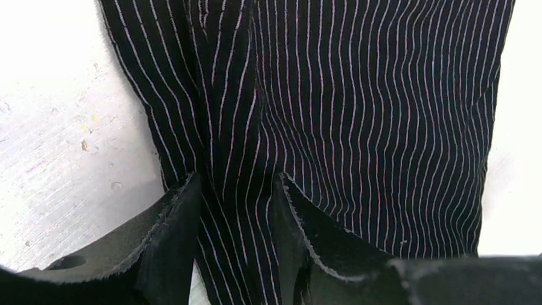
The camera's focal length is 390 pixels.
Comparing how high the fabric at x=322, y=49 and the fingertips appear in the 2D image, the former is higher.
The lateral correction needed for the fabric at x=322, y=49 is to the right.
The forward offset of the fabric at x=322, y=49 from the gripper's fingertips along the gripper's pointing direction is 0.05 m.
